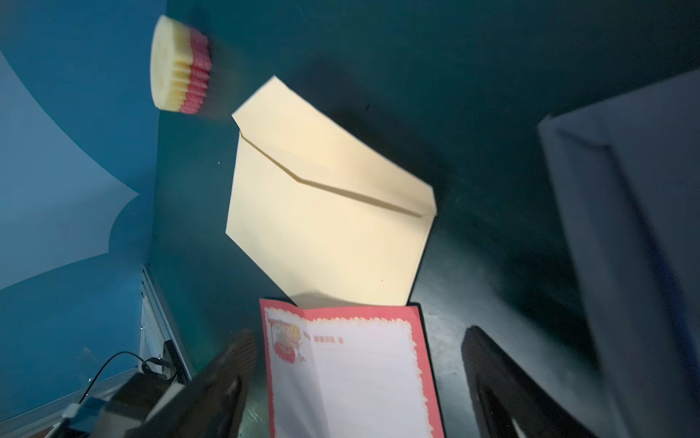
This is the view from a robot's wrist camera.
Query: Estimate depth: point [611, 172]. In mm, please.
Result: 88 millimeters
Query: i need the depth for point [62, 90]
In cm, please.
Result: 37.7 centimeters
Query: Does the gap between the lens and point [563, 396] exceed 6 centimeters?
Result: yes
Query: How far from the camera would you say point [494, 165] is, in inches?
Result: 4.4 inches
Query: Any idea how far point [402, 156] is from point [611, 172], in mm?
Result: 84 millimeters
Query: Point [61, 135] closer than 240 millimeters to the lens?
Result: no
